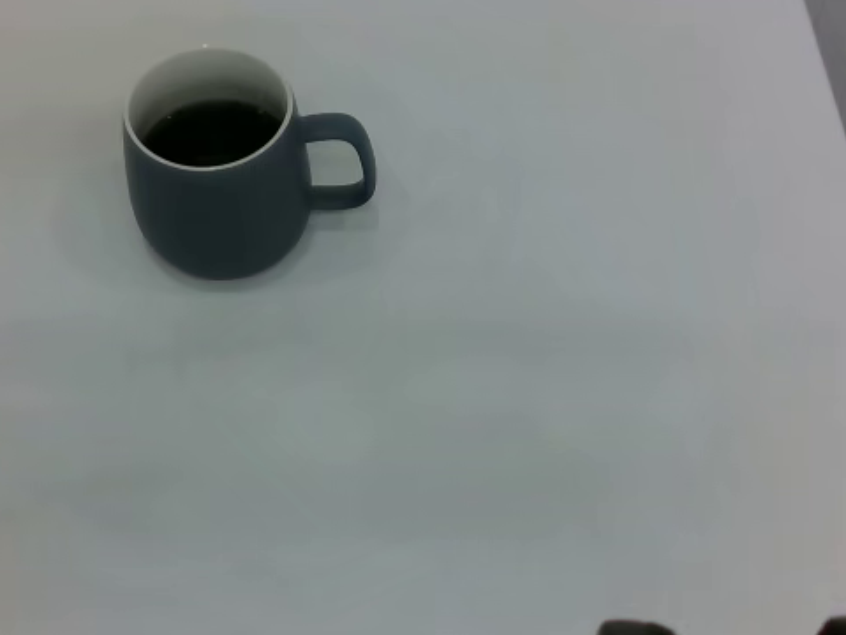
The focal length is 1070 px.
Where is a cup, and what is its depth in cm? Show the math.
Position in the image: (222, 221)
Endpoints: (170, 58), (295, 244)
Apparent size = √((295 - 170)² + (244 - 58)²) = 224 px
True size ≈ 11.2 cm
Depth = focal length × true size / apparent size = 1070 × 11.2 / 224 = 53.5 cm
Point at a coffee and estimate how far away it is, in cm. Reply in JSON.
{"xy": [214, 133], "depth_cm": 55.9}
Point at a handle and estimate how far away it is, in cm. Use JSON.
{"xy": [319, 127], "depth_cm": 54.8}
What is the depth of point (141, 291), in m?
0.565
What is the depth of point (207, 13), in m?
0.668
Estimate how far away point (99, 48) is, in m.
0.653
